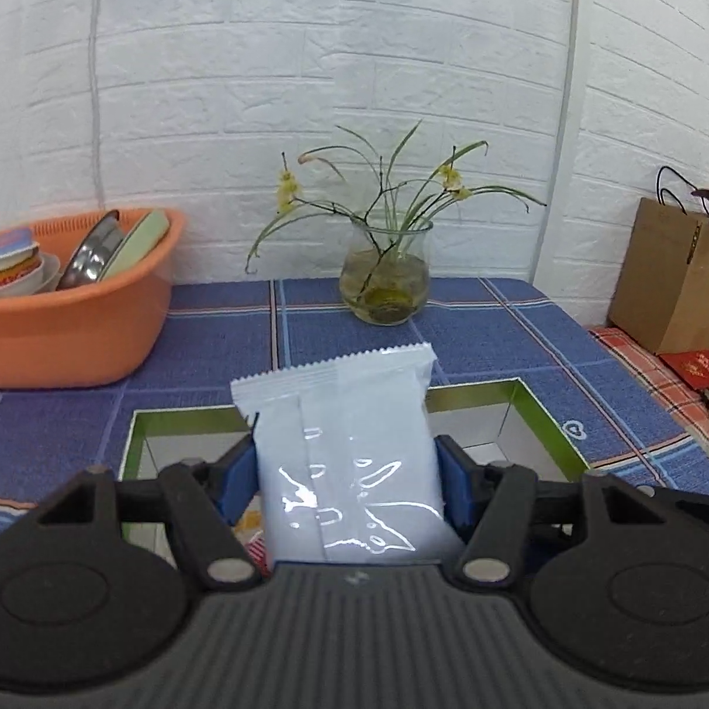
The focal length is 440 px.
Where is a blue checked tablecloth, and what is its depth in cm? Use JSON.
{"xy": [494, 329], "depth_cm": 53.9}
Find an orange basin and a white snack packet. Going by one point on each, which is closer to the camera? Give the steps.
Orange basin: at (49, 324), depth ≈ 30.6 cm
White snack packet: at (348, 452), depth ≈ 13.0 cm
Compare the depths: 13.0 < 30.6
Closer to the camera: white snack packet
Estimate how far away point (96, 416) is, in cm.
34.3
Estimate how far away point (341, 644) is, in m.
0.04
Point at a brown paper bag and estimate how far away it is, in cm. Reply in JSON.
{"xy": [681, 277], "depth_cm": 58.5}
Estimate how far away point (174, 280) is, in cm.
58.8
